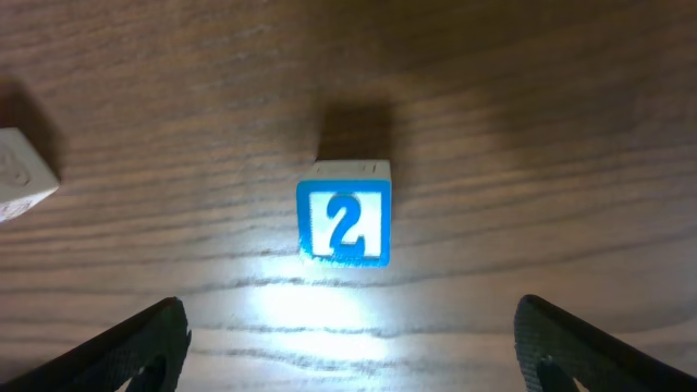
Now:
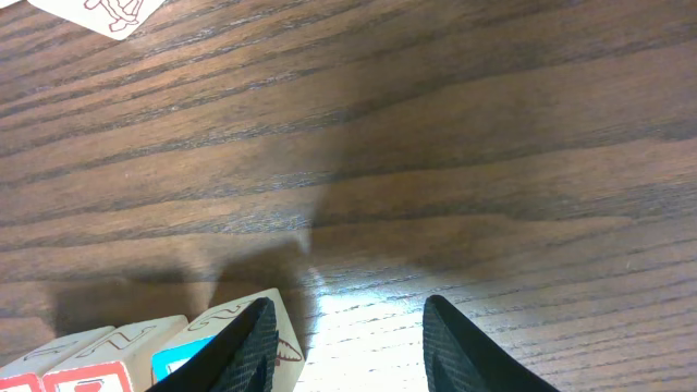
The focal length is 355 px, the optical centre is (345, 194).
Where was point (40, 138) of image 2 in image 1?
out of view
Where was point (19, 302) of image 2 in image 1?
out of view
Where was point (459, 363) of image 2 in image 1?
on the gripper
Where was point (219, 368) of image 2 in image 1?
on the gripper
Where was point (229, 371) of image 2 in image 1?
on the gripper
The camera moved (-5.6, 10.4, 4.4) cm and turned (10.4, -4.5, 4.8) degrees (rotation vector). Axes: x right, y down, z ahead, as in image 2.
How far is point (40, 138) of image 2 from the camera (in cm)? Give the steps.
Match in image 1: out of view, so can't triangulate
Depth ≈ 13.2 cm
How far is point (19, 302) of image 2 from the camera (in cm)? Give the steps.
Match in image 1: out of view, so can't triangulate
Depth ≈ 14.2 cm
